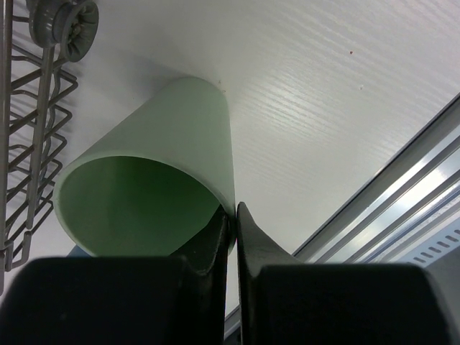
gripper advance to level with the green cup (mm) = 44
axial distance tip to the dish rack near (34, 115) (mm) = 62
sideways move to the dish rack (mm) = 126 left
